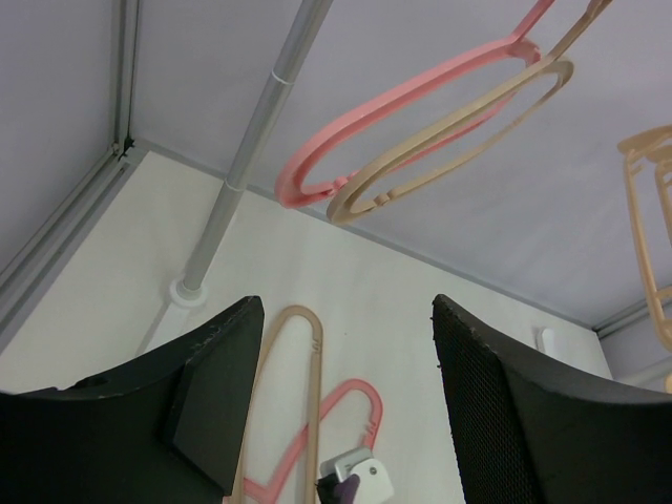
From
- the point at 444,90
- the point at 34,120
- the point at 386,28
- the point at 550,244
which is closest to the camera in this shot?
the point at 34,120

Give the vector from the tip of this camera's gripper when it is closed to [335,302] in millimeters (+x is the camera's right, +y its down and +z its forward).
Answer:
(-11, 69, 576)

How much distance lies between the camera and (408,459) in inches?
23.87

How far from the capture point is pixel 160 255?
0.629m

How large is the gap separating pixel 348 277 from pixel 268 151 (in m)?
0.278

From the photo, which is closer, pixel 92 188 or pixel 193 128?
pixel 92 188

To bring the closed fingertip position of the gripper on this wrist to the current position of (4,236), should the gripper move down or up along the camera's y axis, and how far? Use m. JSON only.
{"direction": "up", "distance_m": 0.040}

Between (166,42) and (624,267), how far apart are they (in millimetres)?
999

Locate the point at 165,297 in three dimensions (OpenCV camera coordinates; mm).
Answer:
(-253, 65, 589)

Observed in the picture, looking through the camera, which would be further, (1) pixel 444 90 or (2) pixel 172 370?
(1) pixel 444 90

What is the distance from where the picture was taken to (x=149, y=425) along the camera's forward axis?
6.8 cm

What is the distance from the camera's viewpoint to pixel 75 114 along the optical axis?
1.909 feet

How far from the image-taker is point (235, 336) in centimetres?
11.5

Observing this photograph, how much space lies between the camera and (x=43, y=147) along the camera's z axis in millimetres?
535

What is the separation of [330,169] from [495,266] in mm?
442

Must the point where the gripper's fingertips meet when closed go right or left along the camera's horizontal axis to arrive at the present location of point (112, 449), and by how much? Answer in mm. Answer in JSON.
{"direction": "left", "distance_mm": 34}

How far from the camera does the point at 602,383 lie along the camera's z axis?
0.237 feet

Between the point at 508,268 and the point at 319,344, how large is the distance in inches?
20.01

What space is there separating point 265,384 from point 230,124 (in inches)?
17.75

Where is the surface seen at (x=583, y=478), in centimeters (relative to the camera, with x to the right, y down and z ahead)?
(3.5, 3.2, 5.8)

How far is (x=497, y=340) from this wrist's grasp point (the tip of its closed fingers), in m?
0.062

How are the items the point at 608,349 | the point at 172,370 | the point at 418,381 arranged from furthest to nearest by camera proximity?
the point at 608,349 > the point at 418,381 > the point at 172,370

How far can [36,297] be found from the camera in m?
0.522

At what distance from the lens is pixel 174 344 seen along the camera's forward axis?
9.8 cm

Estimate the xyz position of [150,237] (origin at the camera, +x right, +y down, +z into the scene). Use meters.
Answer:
(-0.300, -0.023, 0.642)

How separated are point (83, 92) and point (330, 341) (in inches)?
20.50

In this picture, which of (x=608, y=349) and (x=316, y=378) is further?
(x=608, y=349)
